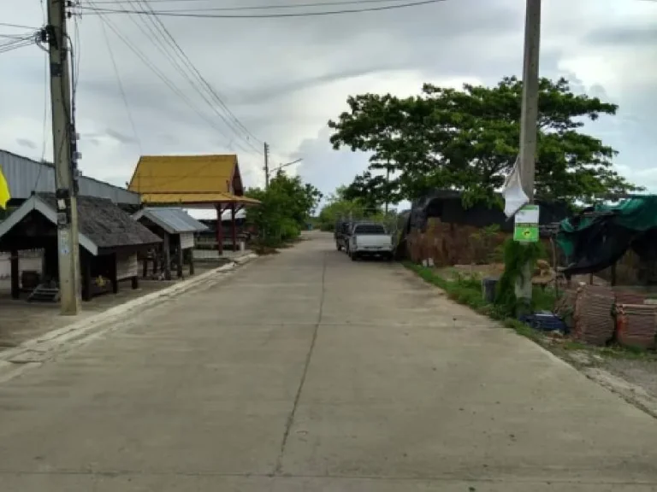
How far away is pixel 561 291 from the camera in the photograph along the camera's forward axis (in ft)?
49.5

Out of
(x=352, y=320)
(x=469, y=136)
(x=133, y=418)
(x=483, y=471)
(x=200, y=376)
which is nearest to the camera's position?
(x=483, y=471)

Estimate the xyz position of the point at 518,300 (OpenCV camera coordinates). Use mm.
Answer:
(3780, 1079, 12883)

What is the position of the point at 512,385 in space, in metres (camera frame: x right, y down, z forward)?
(2.16, 1.64, 7.60)

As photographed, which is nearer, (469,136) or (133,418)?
(133,418)

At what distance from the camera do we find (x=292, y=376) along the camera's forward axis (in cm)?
802

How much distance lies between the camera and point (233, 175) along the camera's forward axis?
40688 millimetres

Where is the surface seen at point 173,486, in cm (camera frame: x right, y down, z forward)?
(-109, 169, 455)

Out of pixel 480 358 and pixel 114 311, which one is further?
pixel 114 311

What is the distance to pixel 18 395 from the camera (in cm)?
720

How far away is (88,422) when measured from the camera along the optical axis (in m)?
6.10

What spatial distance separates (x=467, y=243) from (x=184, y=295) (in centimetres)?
1350

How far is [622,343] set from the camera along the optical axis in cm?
1012

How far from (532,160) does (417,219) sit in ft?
54.1

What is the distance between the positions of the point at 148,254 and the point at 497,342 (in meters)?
15.4

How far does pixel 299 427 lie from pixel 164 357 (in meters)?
3.96

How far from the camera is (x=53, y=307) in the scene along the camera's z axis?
1455cm

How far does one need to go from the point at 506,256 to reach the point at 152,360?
7.37 m

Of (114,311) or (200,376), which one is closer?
(200,376)

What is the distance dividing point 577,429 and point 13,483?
15.5 ft

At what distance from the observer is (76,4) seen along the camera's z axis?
1296cm

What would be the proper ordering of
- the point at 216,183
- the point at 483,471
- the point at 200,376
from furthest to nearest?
1. the point at 216,183
2. the point at 200,376
3. the point at 483,471

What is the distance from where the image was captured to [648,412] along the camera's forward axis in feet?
21.4
